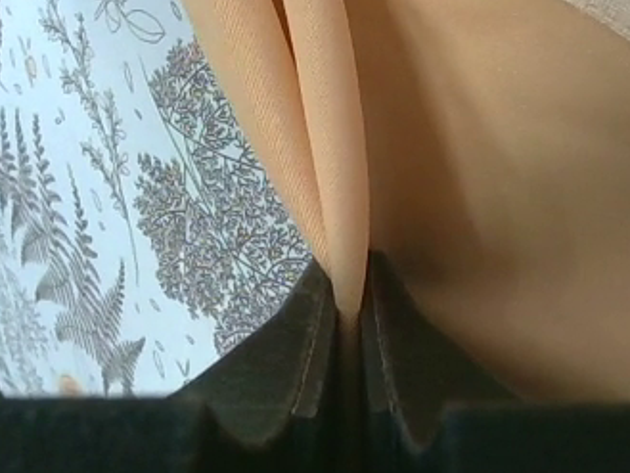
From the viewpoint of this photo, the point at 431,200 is 14 centimetres away.
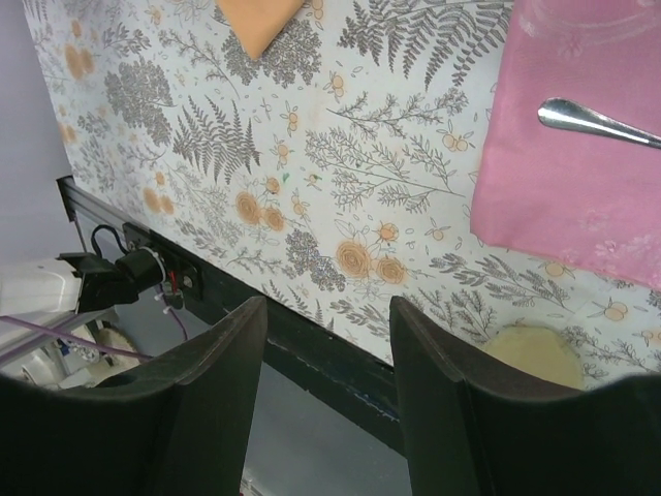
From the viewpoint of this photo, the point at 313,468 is 65 centimetres away.
